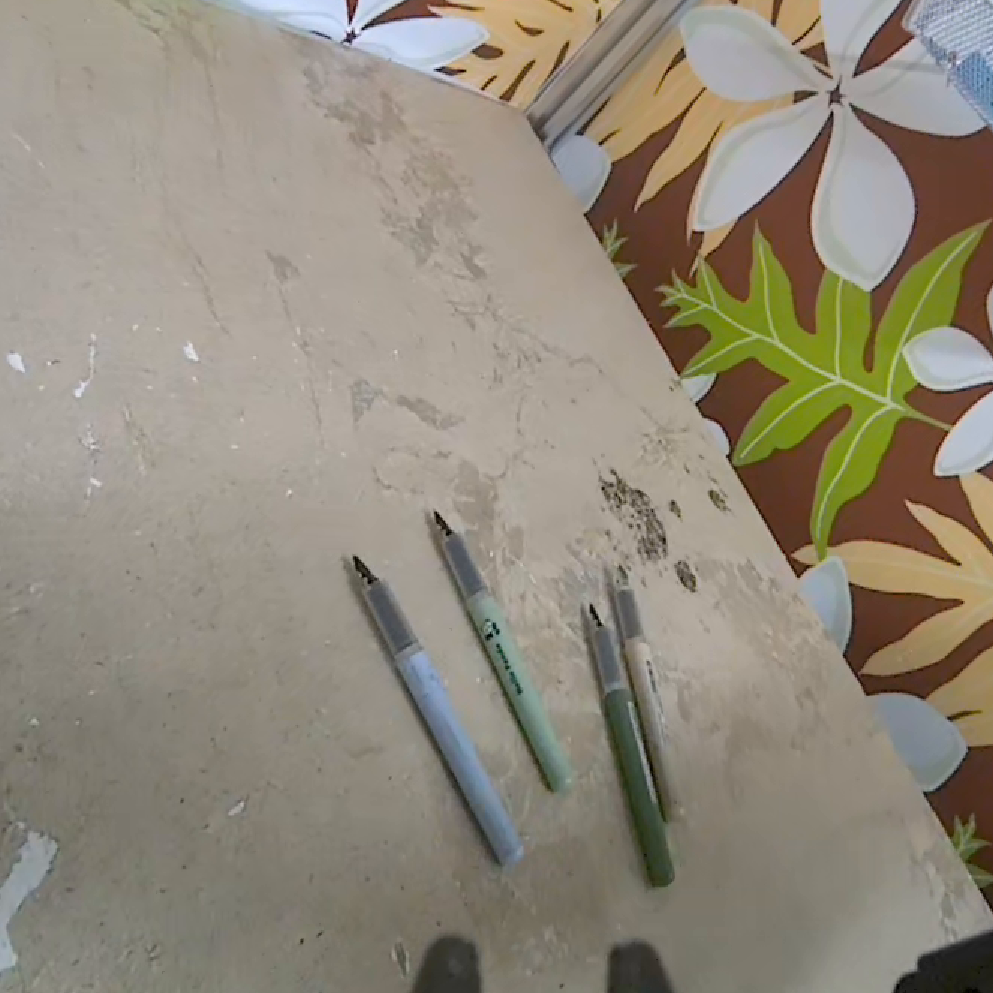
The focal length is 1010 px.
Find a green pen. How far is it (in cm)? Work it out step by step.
Pixel: (460, 560)
Edges: (441, 515), (565, 789)
Size in the image = sqrt((565 - 441)^2 + (789 - 515)^2) = 301 px
Real size ≈ 12.0 cm
Distance from the camera = focal length * real size / size in the image = 1010 * 12.0 / 301 = 40.3 cm
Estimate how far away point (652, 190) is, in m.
0.834
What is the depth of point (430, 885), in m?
0.345
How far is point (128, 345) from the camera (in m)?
0.382
